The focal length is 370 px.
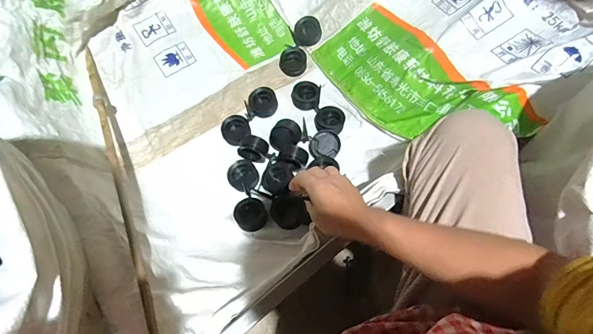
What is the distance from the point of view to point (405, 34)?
0.76 metres

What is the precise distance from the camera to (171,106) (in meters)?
0.82

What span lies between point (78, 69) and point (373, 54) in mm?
662

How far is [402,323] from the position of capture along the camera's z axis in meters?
0.42

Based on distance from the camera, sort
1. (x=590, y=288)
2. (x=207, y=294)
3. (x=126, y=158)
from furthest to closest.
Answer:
1. (x=126, y=158)
2. (x=207, y=294)
3. (x=590, y=288)

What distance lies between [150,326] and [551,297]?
44.9cm

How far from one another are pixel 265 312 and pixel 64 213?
32.2 centimetres

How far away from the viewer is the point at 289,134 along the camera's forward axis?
0.71 metres

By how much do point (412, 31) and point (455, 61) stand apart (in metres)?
0.12

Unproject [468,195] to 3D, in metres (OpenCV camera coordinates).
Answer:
(0.200, 0.033, 0.433)

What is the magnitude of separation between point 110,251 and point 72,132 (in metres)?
0.30

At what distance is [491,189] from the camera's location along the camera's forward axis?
1.422ft

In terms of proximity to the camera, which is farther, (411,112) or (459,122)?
(411,112)

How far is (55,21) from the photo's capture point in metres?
0.80

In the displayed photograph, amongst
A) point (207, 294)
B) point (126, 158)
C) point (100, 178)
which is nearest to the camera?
point (207, 294)

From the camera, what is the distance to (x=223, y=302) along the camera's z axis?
0.56 metres

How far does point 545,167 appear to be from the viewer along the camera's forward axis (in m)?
0.55

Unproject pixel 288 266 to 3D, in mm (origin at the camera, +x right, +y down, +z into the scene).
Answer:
(-12, 155, 577)

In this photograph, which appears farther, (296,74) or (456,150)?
(296,74)

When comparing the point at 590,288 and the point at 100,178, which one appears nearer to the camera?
the point at 590,288

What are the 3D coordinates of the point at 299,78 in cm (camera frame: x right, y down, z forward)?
(0.6, -20.0, 83.5)

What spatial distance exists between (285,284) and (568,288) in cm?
34.1

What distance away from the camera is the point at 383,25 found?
80.0cm
